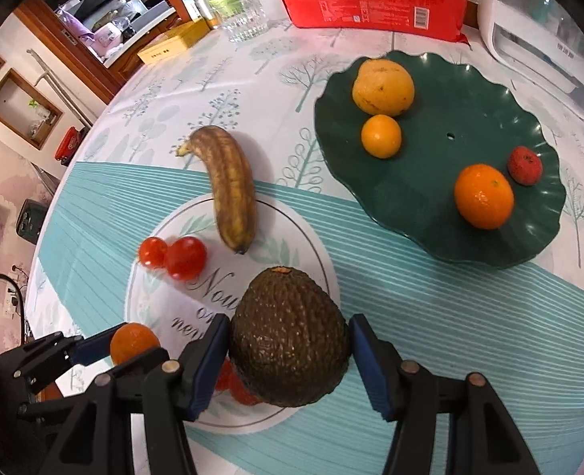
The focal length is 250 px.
Operator: For this photo, is pixel <304, 48> or pixel <177, 293> closer to the camera?
a: pixel <177, 293>
b: pixel <304, 48>
Robot: a
Operator: For this photo, is the avocado near <288, 339> or pixel <256, 186> closer to the camera?
a: pixel <256, 186>
b: the avocado near <288, 339>
Robot: b
Operator: For this photo, is pixel <233, 79> or pixel <251, 259> closer to the camera?
a: pixel <251, 259>
b: pixel <233, 79>
Robot: a
Operator: For this photo, is the green leaf-shaped plate near <429, 227> or pixel <80, 259> closer to the camera?
a: the green leaf-shaped plate near <429, 227>
b: pixel <80, 259>
Robot: a
